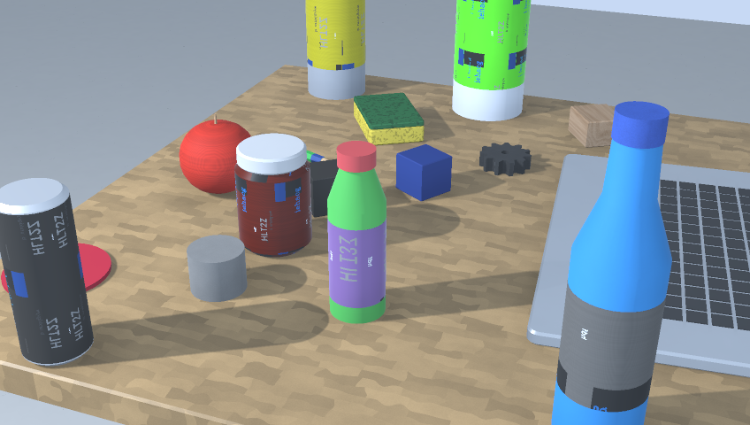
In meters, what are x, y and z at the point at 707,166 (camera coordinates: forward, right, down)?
(1.013, 0.366, -0.051)

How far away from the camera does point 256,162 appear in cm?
78.8

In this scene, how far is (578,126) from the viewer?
1069 millimetres

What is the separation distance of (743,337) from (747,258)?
5.10 inches

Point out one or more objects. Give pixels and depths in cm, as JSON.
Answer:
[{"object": "sponge", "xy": [388, 119], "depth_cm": 106.3}, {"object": "gear", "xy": [505, 158], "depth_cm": 98.9}]

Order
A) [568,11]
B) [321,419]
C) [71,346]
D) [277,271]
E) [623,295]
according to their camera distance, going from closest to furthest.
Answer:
1. [623,295]
2. [321,419]
3. [71,346]
4. [277,271]
5. [568,11]

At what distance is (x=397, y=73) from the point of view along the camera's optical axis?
13.782ft

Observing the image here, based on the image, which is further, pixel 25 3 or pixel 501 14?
pixel 25 3

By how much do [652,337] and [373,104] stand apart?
60.2 cm

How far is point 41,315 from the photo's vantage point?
0.663 metres

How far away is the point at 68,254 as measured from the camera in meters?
0.658

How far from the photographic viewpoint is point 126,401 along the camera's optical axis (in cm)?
66.1

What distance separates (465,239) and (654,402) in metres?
0.262

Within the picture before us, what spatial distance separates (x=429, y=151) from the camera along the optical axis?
945 millimetres

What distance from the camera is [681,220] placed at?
2.857 feet

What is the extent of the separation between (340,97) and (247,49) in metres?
3.433

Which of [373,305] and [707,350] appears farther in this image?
[373,305]

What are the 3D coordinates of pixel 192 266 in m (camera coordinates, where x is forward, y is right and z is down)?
(0.760, -0.150, 0.044)
